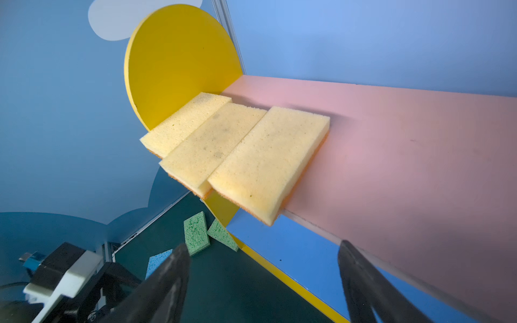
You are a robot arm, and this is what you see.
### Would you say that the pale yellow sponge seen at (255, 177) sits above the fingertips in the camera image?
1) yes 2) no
1) yes

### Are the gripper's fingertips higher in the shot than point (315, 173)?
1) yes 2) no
2) no

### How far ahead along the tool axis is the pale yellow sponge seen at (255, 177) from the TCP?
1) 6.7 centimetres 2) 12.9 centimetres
1) 6.7 centimetres

